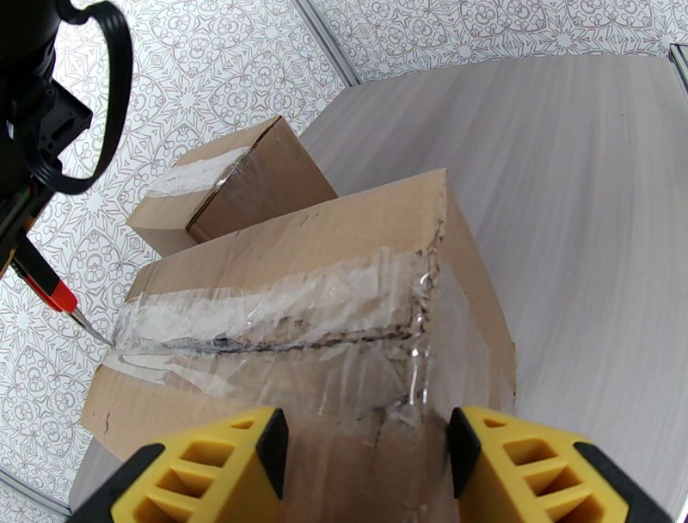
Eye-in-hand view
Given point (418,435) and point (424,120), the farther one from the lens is point (424,120).
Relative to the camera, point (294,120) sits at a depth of 73 cm.
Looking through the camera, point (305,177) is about 32 cm away.
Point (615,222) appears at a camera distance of 25 cm.
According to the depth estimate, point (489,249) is 30 cm from the camera.
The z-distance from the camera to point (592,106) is 35 cm.
